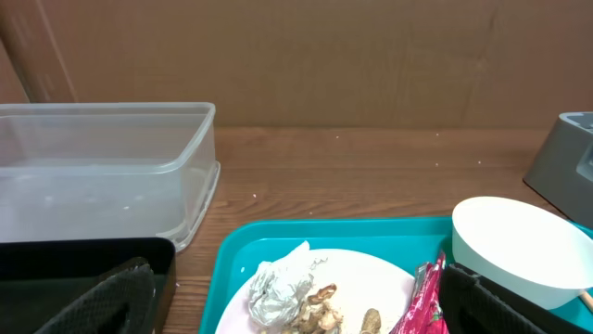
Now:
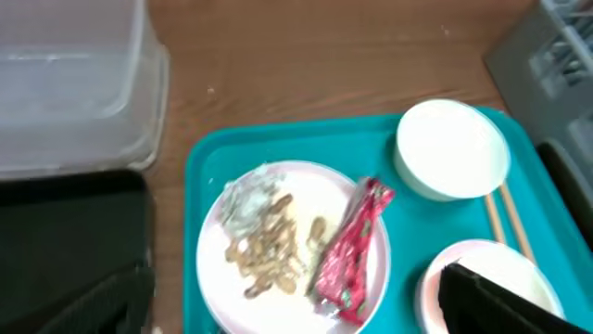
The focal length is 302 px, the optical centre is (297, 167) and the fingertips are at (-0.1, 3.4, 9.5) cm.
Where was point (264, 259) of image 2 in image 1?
out of view
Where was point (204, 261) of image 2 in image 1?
out of view
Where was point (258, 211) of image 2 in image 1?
[296, 291]
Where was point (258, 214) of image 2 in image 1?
[296, 296]
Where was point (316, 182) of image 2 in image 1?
[367, 271]
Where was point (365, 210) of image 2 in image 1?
[431, 290]
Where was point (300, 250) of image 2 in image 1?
out of view
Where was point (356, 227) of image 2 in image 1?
[425, 309]
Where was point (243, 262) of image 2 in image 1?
out of view
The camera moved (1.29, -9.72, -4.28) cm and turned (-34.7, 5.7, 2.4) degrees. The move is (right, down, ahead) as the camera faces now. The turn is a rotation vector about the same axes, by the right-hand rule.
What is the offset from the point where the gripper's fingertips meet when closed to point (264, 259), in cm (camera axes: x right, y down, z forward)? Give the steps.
Match in image 1: out of view, so can't triangulate
Depth by eye ≈ 28.9 cm
Right of the camera = (x - centre x) · depth / focal length = (264 - 297) · 28.9 / 302 = -3.2 cm
Down from the camera = (y - centre y) · depth / focal length = (259 - 167) · 28.9 / 302 = 8.8 cm
From the fingertips = (right, down, depth) - fingertips = (-3.2, 8.8, 28.9) - (-0.1, 3.4, 9.5) = (-3.1, 5.4, 19.4) cm
Between the fingers? no
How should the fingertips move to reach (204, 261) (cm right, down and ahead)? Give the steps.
Match in image 1: out of view, so can't triangulate
Depth by eye ≈ 28.7 cm
Right of the camera = (x - centre x) · depth / focal length = (204 - 297) · 28.7 / 302 = -8.8 cm
Down from the camera = (y - centre y) · depth / focal length = (261 - 167) · 28.7 / 302 = 8.9 cm
From the fingertips = (right, down, depth) - fingertips = (-8.8, 8.9, 28.7) - (-0.1, 3.4, 9.5) = (-8.7, 5.5, 19.2) cm
Between the fingers? no
